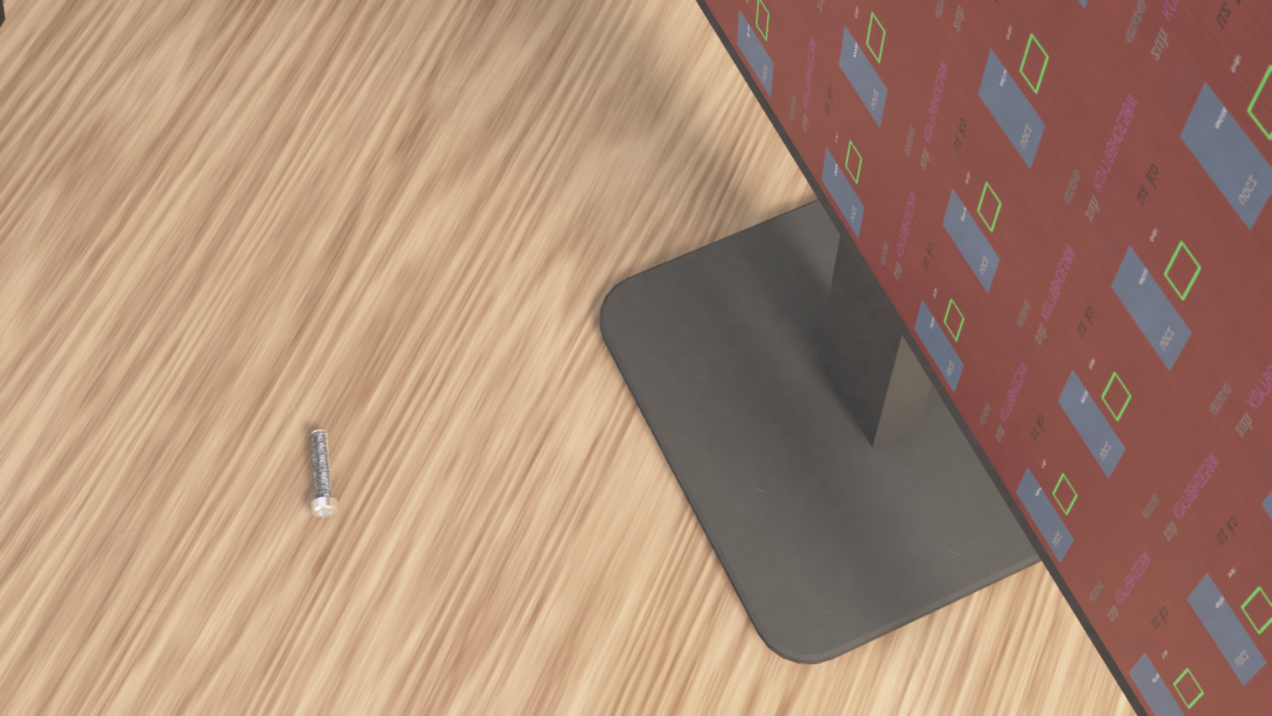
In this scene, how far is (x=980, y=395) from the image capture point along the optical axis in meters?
0.656

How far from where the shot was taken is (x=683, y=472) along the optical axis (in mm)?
837

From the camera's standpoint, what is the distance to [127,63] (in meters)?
0.965

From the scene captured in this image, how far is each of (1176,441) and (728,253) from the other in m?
0.395

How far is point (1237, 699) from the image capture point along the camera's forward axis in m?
0.553

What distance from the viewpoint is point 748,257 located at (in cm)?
89.1

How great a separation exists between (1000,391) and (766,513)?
0.696ft

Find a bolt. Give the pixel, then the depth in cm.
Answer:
(322,476), 83.8 cm

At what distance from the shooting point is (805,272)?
887mm

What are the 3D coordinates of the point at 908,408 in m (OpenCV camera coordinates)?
(0.127, 0.023, 0.818)

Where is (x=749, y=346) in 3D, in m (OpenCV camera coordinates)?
(0.056, -0.006, 0.868)

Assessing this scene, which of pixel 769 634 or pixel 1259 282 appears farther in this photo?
pixel 769 634

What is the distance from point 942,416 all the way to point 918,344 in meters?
0.161

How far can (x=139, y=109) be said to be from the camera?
37.40 inches

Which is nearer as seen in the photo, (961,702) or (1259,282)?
(1259,282)

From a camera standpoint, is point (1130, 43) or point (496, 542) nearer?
point (1130, 43)

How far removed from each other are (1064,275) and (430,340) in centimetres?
41.0

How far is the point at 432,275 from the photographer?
0.900 meters
